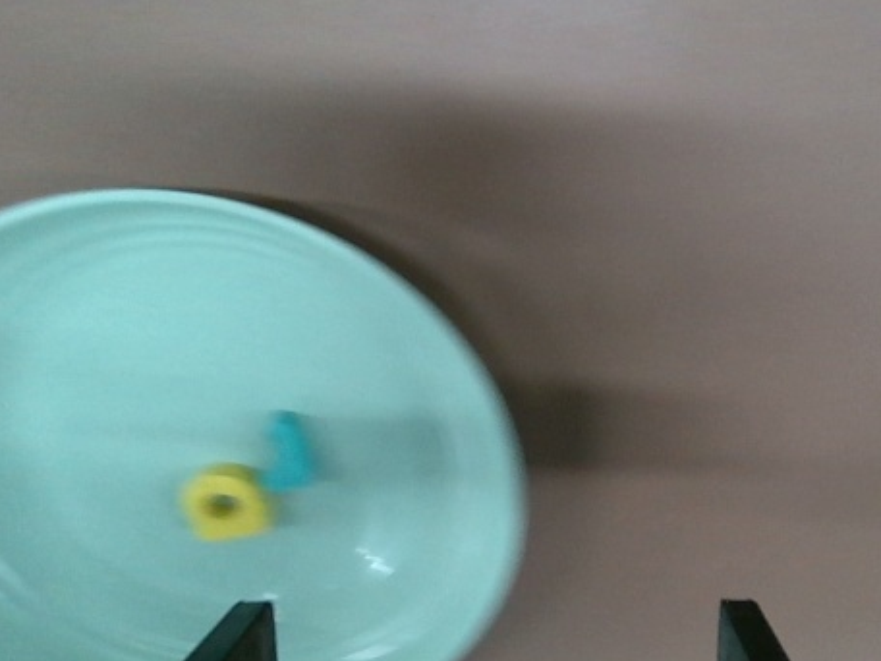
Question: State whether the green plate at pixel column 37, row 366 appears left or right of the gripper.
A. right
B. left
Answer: B

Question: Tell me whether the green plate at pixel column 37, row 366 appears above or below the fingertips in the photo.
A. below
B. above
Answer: B

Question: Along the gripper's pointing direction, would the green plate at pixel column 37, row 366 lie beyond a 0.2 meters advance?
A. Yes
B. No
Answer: B

